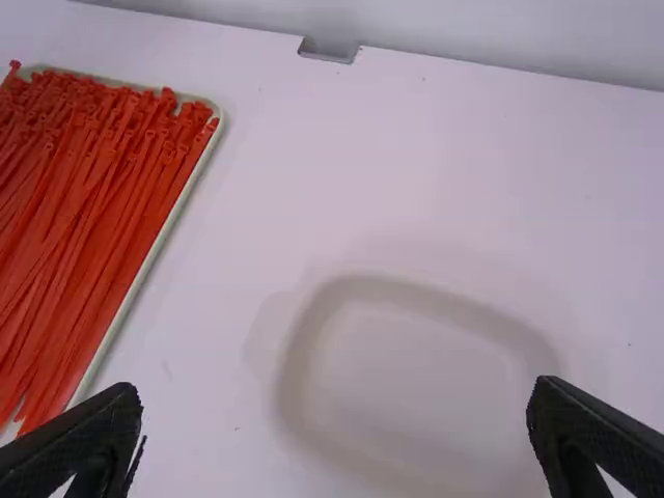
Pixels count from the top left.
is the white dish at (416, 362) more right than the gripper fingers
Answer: Yep
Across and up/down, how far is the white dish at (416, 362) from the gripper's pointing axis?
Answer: Right 6.0 centimeters, down 13.2 centimeters
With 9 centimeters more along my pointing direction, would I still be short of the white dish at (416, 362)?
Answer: Yep
